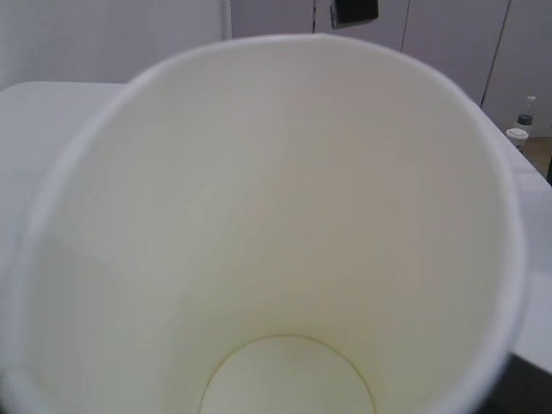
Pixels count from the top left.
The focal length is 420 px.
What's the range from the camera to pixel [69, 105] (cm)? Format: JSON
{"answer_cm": 50.5}
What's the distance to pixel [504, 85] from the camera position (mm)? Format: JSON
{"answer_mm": 1726}
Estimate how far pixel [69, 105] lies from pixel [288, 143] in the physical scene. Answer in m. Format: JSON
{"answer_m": 0.479}
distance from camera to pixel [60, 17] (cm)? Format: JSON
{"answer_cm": 65.1}
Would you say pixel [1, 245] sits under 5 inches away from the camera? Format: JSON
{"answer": false}
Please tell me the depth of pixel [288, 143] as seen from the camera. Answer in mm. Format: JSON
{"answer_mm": 104}
